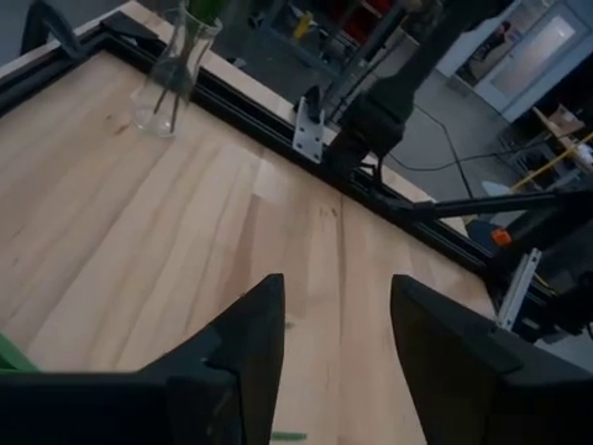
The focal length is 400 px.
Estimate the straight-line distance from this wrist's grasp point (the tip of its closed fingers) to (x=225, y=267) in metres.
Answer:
0.311

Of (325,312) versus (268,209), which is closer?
(325,312)

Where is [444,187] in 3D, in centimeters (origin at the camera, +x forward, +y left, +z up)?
(342.8, -127.9, 30.5)

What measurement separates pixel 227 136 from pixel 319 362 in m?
0.330

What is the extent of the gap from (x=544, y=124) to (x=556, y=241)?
5.599m

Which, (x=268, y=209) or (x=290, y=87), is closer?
(x=268, y=209)

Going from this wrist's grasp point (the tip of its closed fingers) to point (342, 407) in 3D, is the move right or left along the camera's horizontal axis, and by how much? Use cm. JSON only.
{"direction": "right", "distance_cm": 3.1}

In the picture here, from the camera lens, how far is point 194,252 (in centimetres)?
39.6

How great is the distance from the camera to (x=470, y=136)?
483.1cm

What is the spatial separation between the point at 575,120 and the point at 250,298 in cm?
601.2

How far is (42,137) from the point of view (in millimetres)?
383

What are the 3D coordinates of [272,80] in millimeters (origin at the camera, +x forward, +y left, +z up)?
(2840, 169, 1000)

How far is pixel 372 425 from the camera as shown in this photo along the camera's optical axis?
1.253ft

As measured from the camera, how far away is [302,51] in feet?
9.777

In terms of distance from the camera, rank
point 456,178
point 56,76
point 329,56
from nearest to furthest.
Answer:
point 56,76 → point 329,56 → point 456,178

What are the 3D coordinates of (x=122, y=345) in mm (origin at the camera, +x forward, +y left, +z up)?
(301, 130, -92)

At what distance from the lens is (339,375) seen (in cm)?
39.9

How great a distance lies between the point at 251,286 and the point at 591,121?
6.009 m

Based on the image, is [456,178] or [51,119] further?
[456,178]

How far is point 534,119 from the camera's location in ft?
17.602

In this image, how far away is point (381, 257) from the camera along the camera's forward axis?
58.5 cm

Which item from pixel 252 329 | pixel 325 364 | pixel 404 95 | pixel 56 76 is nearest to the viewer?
pixel 252 329

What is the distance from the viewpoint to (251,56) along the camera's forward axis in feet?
9.507

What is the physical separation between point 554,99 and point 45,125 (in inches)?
245.02

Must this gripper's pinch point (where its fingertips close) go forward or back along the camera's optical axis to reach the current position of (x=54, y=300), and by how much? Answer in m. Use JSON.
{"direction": "forward", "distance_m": 0.186}

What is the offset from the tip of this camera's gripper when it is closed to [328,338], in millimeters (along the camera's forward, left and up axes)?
(314, -21, -103)

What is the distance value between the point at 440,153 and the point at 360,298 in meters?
3.828
